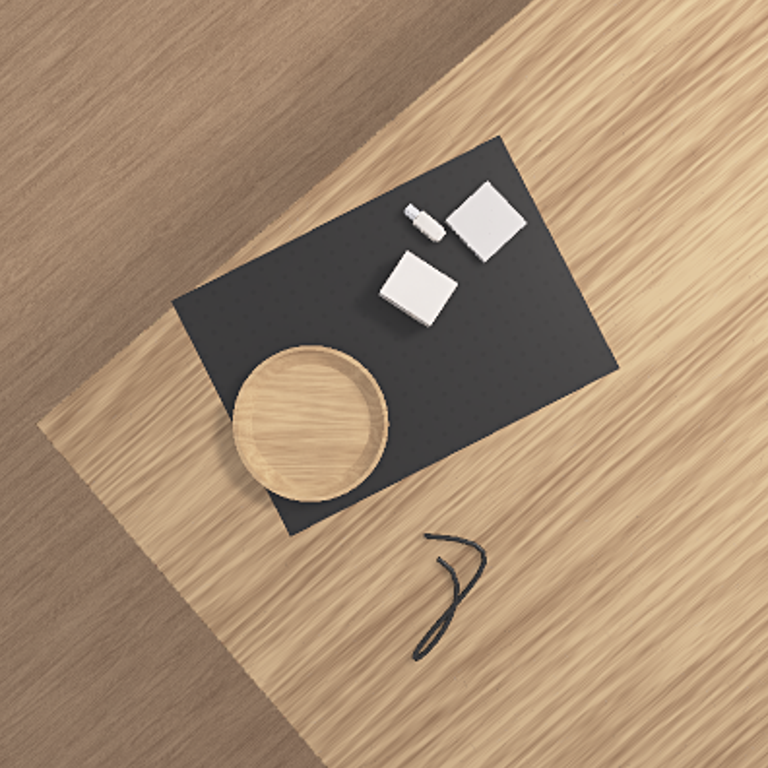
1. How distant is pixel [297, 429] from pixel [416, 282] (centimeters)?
around 21 centimeters
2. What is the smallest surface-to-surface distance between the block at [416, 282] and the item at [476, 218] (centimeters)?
around 4 centimeters
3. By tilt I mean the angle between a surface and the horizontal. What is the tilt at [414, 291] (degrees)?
around 0°
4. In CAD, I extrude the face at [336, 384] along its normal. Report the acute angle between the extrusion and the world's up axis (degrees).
around 1°
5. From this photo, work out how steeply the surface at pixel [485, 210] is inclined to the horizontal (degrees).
around 0°
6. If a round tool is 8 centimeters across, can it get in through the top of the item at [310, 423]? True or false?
true
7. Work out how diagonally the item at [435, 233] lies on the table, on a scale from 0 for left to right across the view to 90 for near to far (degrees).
around 40°
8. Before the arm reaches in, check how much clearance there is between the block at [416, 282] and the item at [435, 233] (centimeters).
around 3 centimeters
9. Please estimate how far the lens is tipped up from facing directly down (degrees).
around 3°
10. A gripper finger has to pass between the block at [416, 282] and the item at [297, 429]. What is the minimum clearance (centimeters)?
around 8 centimeters
